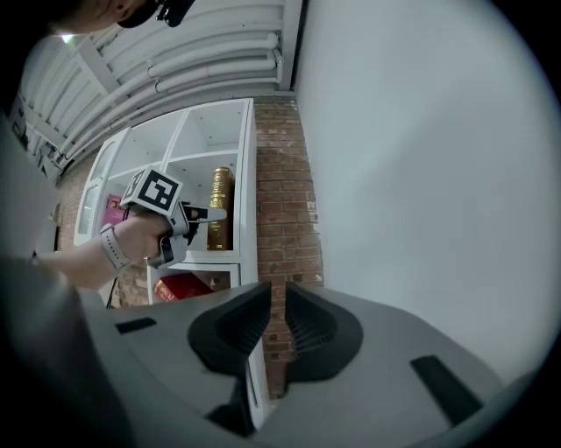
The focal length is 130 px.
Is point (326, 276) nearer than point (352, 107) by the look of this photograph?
No

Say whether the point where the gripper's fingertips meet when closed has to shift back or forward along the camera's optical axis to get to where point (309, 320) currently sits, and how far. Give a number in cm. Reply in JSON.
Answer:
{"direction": "back", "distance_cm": 3.3}

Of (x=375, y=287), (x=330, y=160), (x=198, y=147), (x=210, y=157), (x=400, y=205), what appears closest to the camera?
(x=400, y=205)

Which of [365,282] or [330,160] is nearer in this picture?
[365,282]

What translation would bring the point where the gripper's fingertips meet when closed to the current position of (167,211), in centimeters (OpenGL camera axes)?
(-16.6, 6.7, -6.0)

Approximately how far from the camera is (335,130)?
0.412 meters

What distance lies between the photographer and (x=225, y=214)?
11.42 inches

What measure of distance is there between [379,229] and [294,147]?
2.286ft

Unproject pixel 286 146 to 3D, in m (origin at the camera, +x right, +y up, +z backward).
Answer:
(0.032, 0.456, -0.753)

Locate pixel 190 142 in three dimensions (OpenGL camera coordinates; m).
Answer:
(-0.395, 0.344, -0.464)

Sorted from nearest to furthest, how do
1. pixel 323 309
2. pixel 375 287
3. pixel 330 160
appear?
pixel 323 309, pixel 375 287, pixel 330 160

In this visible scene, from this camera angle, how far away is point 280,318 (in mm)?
540

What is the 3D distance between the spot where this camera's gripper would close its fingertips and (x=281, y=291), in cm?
54.2

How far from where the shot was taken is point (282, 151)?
0.742 meters

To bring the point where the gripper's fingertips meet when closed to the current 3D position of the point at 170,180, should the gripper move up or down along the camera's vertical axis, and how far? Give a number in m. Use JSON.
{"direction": "up", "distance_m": 0.118}

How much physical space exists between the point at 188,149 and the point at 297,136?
2.131 feet

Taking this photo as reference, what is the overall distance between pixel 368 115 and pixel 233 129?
59.8 centimetres

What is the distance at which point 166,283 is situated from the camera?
280mm

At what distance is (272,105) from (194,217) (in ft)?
3.625

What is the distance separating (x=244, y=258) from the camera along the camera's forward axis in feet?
1.001

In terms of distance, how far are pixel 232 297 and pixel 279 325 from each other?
64.1 cm

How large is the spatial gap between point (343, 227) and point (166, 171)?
0.629 meters

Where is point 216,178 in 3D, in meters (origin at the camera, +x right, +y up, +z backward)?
(-0.174, 0.112, -0.326)

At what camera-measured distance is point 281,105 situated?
33.69 inches

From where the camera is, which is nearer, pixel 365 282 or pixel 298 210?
pixel 365 282

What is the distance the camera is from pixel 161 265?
6.75 inches

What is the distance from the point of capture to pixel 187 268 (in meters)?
0.284
